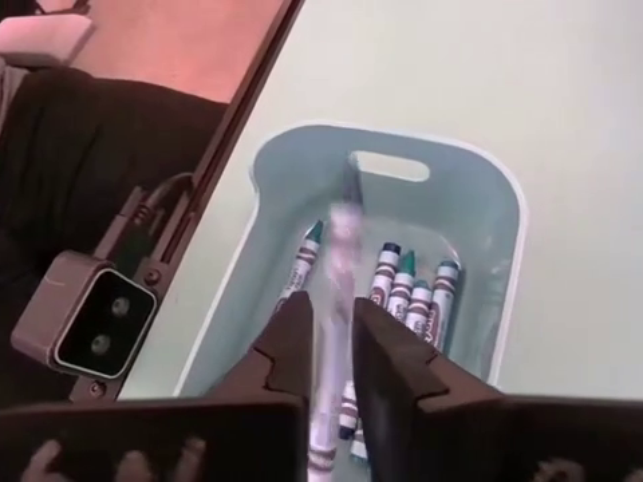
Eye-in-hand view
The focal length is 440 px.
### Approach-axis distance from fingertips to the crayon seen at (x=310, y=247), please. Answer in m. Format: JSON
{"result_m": 0.104}

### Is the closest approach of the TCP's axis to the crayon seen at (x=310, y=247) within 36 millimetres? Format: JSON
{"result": true}

